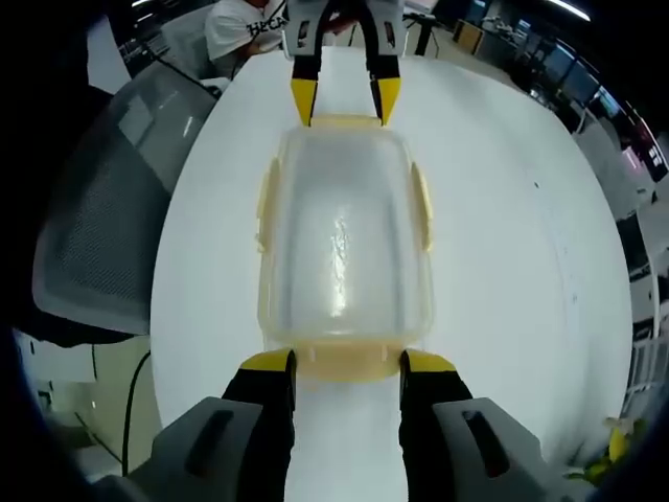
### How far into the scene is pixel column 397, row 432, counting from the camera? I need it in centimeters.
15.8

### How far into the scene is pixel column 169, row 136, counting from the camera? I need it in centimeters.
27.4

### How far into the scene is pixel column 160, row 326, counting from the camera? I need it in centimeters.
18.0

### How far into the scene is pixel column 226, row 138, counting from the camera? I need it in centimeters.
26.9

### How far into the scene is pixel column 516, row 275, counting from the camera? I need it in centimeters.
21.5

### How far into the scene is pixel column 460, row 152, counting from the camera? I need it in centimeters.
27.5

